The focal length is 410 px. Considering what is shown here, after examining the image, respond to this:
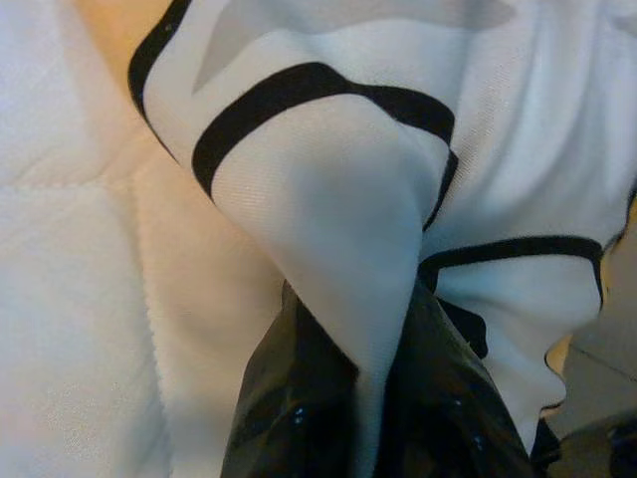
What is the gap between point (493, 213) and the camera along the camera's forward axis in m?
0.094

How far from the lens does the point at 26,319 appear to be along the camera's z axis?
0.086 meters

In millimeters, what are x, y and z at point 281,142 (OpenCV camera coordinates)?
(-6, -14, 60)

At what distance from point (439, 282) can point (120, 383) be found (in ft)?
0.258

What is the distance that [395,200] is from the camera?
2.43 inches

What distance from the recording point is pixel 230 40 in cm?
6.4

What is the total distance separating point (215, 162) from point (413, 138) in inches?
1.29

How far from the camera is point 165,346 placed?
0.305ft

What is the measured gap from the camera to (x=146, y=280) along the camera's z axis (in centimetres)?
9.2

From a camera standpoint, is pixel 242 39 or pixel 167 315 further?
pixel 167 315

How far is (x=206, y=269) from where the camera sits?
90mm

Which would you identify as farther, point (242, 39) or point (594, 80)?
point (594, 80)

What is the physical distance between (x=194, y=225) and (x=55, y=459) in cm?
5.7

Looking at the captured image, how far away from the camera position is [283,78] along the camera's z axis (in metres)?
0.062

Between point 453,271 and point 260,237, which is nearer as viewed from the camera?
point 260,237

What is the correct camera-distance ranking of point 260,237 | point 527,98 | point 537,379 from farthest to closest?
1. point 537,379
2. point 527,98
3. point 260,237

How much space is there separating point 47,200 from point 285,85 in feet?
0.206

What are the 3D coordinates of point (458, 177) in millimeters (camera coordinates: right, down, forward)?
(29, -13, 87)

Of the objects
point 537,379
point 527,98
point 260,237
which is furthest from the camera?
point 537,379

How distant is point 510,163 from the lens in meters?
0.090

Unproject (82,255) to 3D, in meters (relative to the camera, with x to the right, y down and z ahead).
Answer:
(-0.053, 0.004, 0.089)

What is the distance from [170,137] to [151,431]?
6.6 centimetres

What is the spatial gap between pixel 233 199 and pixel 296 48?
26 millimetres
